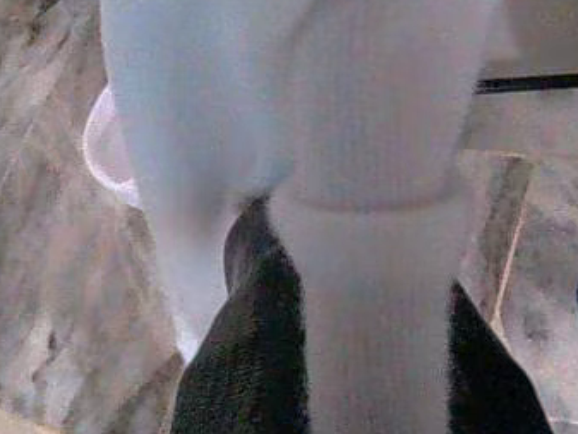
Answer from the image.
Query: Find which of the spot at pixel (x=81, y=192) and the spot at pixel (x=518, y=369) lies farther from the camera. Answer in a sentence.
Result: It's the spot at pixel (x=81, y=192).
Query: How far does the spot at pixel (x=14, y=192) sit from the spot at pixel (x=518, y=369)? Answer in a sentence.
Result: It comes to 83.6 cm.
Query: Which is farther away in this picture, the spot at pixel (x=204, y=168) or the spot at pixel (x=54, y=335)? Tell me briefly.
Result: The spot at pixel (x=54, y=335), by depth.
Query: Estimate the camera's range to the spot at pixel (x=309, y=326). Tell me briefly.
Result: Looks like 6.1 cm.
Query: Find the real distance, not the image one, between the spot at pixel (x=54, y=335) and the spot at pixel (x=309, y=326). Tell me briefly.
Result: ~77.7 cm
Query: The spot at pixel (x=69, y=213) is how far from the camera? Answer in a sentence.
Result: I'd estimate 81.6 cm.
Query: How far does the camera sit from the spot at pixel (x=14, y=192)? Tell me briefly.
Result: About 82.5 cm from the camera.
